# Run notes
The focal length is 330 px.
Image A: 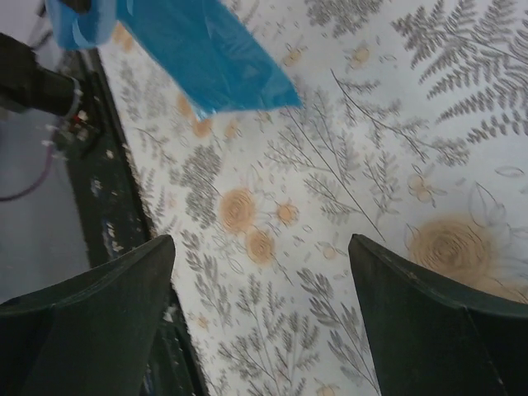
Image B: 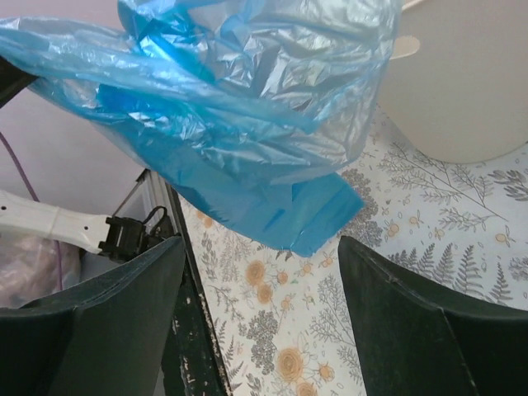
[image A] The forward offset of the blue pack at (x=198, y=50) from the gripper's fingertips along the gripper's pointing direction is 5 cm.
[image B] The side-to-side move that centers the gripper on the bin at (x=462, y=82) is 15 cm right.
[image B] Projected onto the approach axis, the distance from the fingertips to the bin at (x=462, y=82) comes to 15 cm.
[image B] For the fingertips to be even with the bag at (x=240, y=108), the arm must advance 5 cm.
